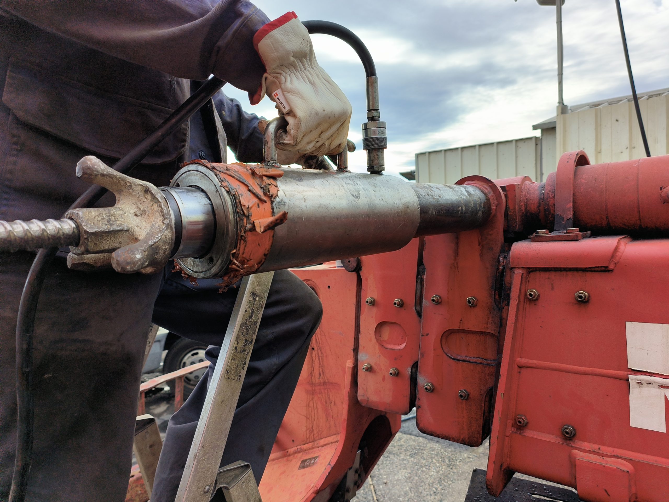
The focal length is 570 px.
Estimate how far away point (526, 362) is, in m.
0.970
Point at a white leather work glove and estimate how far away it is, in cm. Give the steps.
Pixel: (301, 90)
Endpoints: (271, 21), (329, 154)
Size in pixels = √((329 − 271)² + (154 − 21)²) = 145 px
Real size ≈ 19.1 cm
Depth = focal length × real size / size in pixels = 570 × 19.1 / 145 = 75.1 cm
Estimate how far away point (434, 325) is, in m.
1.110
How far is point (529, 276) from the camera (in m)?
0.976
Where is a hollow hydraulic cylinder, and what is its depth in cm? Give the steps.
Pixel: (312, 215)
Endpoints: (175, 226), (488, 207)
Size in pixels = √((488 − 175)² + (226 − 207)²) = 314 px
Real size ≈ 38.3 cm
Depth = focal length × real size / size in pixels = 570 × 38.3 / 314 = 69.5 cm
